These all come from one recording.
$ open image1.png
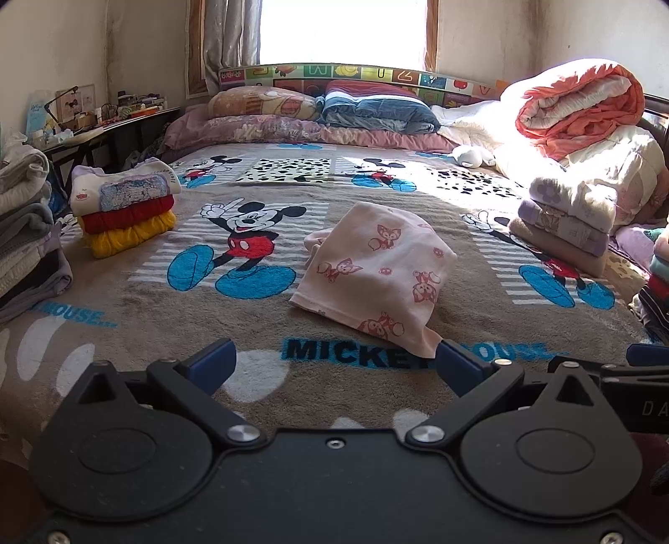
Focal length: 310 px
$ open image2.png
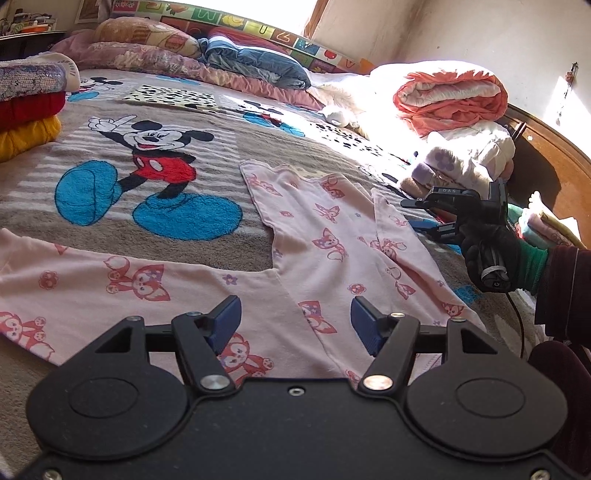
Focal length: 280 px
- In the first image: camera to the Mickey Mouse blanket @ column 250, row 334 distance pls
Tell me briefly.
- The Mickey Mouse blanket @ column 250, row 334 is at a depth of 0.337 m.
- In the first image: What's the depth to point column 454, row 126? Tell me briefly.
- Point column 454, row 126 is at a depth of 1.286 m.
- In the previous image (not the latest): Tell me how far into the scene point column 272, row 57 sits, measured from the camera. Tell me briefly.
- The distance between the lens and point column 272, row 57 is 1.506 m.
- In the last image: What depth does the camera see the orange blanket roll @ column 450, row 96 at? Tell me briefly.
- In camera coordinates, the orange blanket roll @ column 450, row 96 has a depth of 0.863 m.
